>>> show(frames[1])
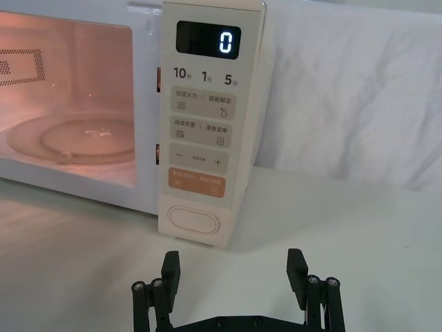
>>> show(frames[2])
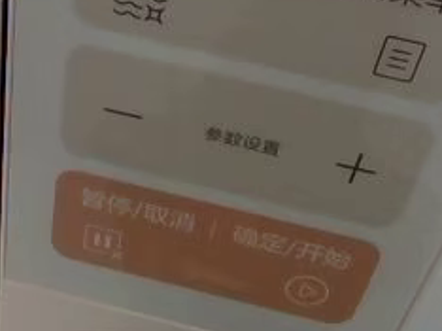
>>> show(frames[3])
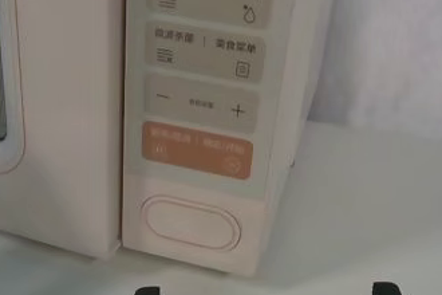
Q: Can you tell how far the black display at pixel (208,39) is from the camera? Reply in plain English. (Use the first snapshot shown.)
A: As far as I can tell, the black display at pixel (208,39) is 8.5 in from the camera.
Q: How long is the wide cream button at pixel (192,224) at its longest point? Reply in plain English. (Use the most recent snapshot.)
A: Tip to tip, the wide cream button at pixel (192,224) measures about 2.3 in.
